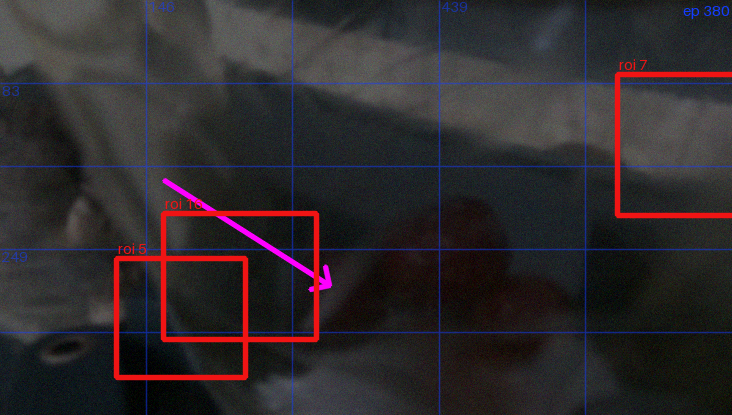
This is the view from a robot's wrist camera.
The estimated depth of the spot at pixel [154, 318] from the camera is 71 mm.
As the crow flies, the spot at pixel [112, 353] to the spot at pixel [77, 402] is 9 mm.
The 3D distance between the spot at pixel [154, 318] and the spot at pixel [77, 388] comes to 15 mm.
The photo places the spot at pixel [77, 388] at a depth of 57 mm.
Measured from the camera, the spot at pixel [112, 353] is 63 mm away.
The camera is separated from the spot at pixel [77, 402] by 55 mm.
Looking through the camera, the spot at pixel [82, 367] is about 60 mm away.
